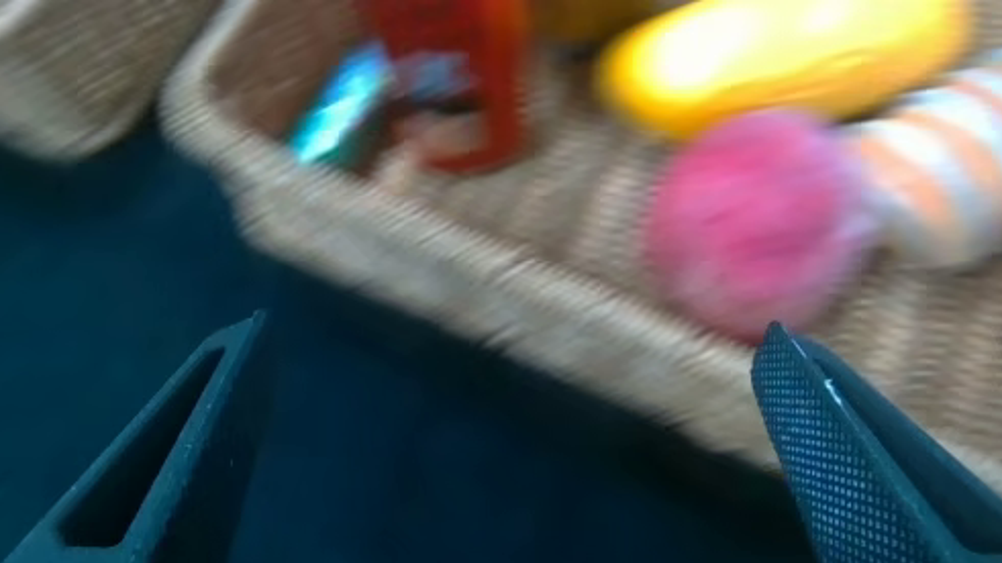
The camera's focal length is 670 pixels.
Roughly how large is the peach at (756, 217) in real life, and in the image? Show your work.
Physical size: about 6.5 cm
Edges: (698, 138), (823, 307)
Size in pixels = sqrt((823 - 698)^2 + (307 - 138)^2) = 210 px
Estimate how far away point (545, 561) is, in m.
0.23
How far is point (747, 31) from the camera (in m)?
0.23
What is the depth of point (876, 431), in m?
0.10
